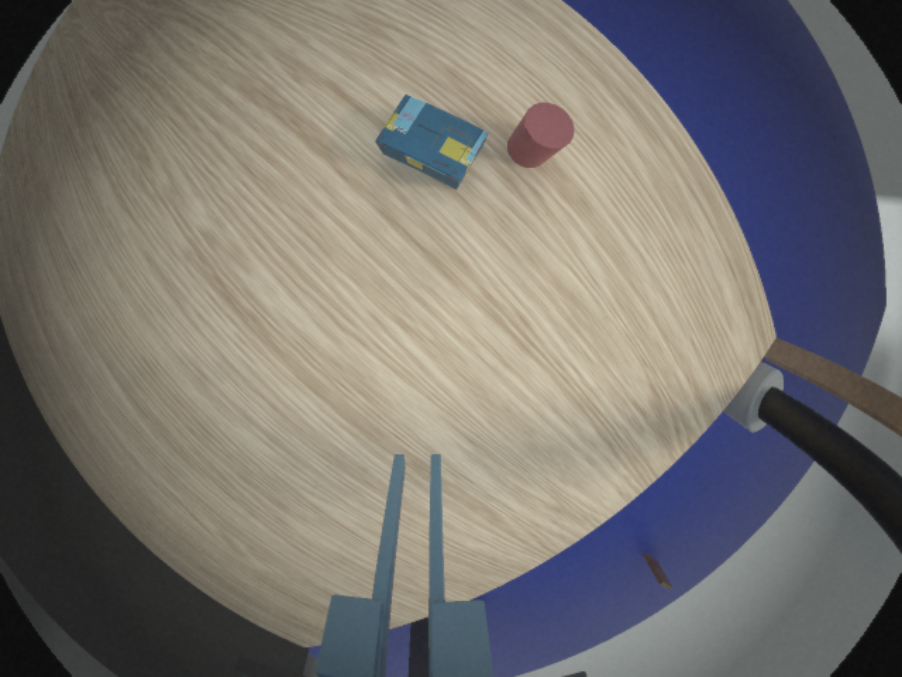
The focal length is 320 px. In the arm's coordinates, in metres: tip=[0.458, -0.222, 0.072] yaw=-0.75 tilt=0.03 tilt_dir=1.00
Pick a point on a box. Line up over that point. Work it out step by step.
Box: pixel (431, 140)
Where the gripper would land: (426, 373)
Offset right in the image ≈ 0.004 m
Offset up in the image ≈ 0.167 m
Image right, in the arm's axes = (cos(yaw), sin(yaw)) = (cos(-0.75), sin(-0.75)) = (0.732, -0.682)
Image up, in the arm's axes = (-sin(yaw), cos(yaw)) = (0.682, 0.732)
Move = offset right × image right + offset up × image up = 0.004 × (0.732, -0.682) + 0.167 × (0.682, 0.732) = (0.117, 0.120) m
Target = tip + move = (0.458, -0.222) + (0.117, 0.120) = (0.575, -0.102) m
Length of the move = √(0.117² + 0.120²) = 0.168 m
Lined up before moving (within 0.02 m)? 0.168 ≥ 0.02, so no
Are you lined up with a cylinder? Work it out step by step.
Cylinder: pixel (540, 134)
Where the gripper would land: (426, 373)
Offset right in the image ≈ 0.068 m
Offset up in the image ≈ 0.168 m
Image right, in the arm's axes = (cos(yaw), sin(yaw)) = (cos(-0.75), sin(-0.75)) = (0.732, -0.682)
Image up, in the arm's axes = (-sin(yaw), cos(yaw)) = (0.682, 0.732)
Move = offset right × image right + offset up × image up = 0.068 × (0.732, -0.682) + 0.168 × (0.682, 0.732) = (0.164, 0.077) m
Target = tip + move = (0.458, -0.222) + (0.164, 0.077) = (0.622, -0.145) m
Length of the move = √(0.164² + 0.077²) = 0.181 m
Lined up (within 0.02 m)? 0.181 ≥ 0.02, so no
